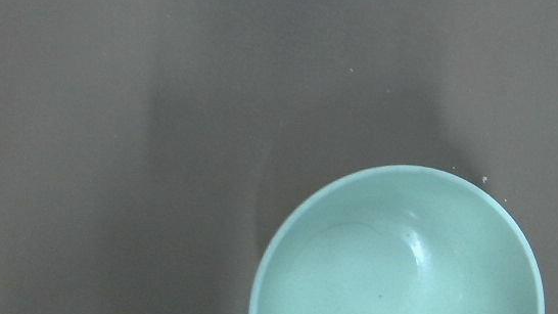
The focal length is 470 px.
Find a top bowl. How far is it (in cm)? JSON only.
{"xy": [400, 261], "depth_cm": 26.5}
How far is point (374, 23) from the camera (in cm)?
27.0
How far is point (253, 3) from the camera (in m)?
0.26
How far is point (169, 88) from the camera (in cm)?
25.9
